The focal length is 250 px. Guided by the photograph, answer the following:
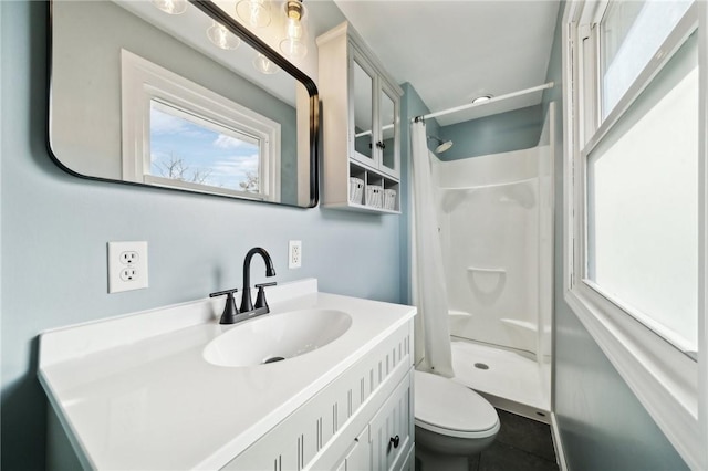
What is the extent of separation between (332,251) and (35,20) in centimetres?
104

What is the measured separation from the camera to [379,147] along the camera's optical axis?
1.40 m

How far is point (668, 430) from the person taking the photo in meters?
0.36

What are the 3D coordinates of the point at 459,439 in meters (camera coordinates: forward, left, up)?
(0.97, -0.41, -0.78)

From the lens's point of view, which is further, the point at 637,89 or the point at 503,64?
the point at 503,64

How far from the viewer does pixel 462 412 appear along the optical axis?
3.55 feet

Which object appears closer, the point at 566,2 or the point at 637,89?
the point at 637,89

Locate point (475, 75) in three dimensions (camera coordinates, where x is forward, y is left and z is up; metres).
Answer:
(1.83, -0.88, 1.16)

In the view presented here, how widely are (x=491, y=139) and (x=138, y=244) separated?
2758 millimetres

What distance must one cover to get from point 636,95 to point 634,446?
0.75m

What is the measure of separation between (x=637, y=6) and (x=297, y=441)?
1267 mm

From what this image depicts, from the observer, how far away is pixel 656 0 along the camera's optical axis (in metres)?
0.55

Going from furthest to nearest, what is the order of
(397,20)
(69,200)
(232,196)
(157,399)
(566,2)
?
1. (397,20)
2. (566,2)
3. (232,196)
4. (69,200)
5. (157,399)

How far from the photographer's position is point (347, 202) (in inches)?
44.0

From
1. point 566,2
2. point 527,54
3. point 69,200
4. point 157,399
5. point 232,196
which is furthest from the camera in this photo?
point 527,54

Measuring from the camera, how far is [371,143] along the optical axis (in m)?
1.33

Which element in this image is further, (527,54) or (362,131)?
(527,54)

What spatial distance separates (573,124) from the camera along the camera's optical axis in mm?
1078

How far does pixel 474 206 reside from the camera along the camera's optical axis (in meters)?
2.41

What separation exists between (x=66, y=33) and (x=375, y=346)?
3.23ft

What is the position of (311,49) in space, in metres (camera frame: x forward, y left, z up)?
(1.16, 0.20, 0.86)

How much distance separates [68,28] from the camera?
21.0 inches

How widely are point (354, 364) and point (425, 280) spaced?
1.24 m
